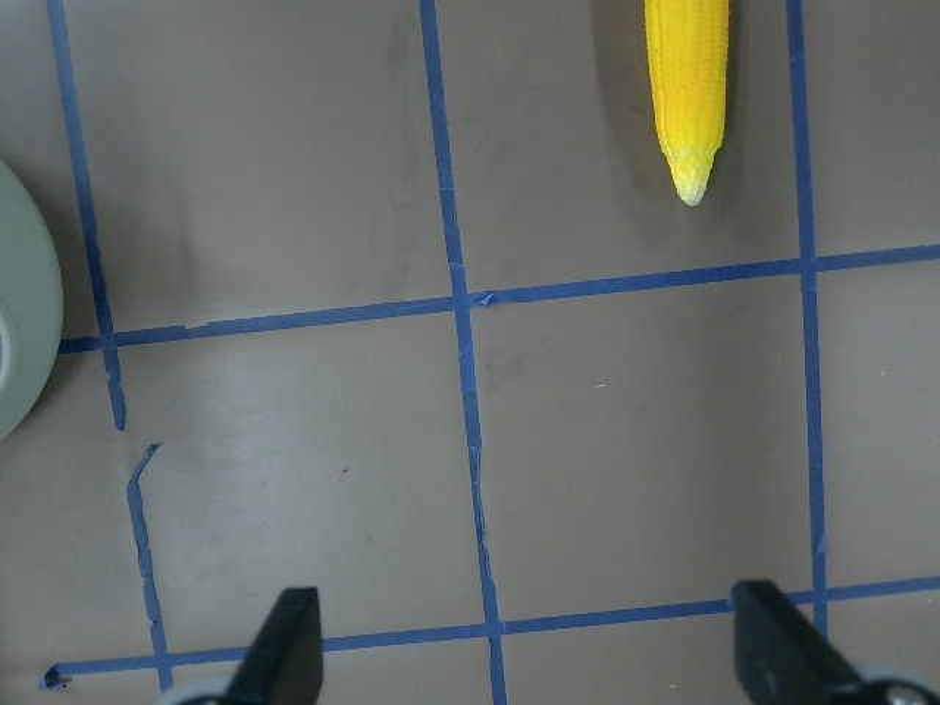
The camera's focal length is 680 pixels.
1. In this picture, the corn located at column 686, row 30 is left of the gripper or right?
right
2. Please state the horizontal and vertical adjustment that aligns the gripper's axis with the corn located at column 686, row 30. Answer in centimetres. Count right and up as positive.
11.1, 22.2
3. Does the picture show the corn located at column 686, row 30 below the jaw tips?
no
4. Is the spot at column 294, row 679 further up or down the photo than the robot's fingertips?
down
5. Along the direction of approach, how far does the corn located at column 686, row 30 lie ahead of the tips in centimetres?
26.4
